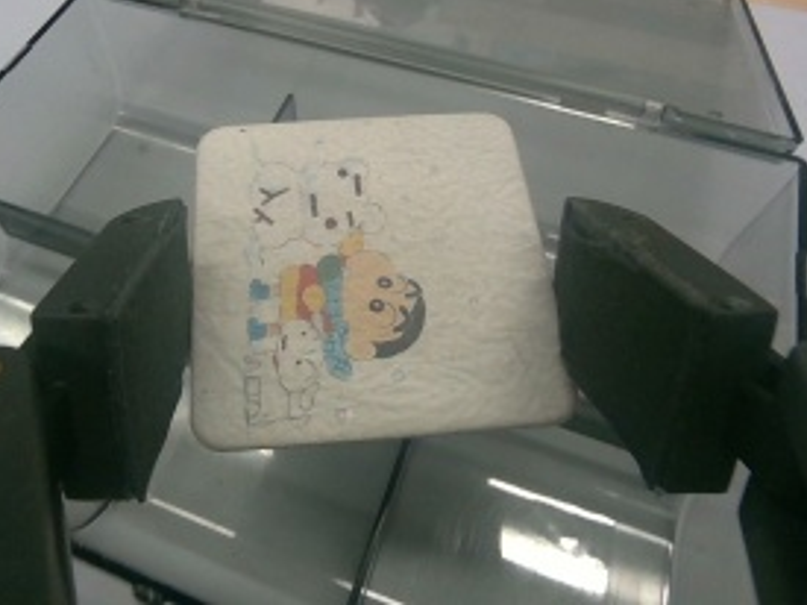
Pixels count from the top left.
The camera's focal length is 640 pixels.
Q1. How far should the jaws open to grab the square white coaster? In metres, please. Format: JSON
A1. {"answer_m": 0.051}

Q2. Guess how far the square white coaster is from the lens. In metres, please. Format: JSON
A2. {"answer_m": 0.089}

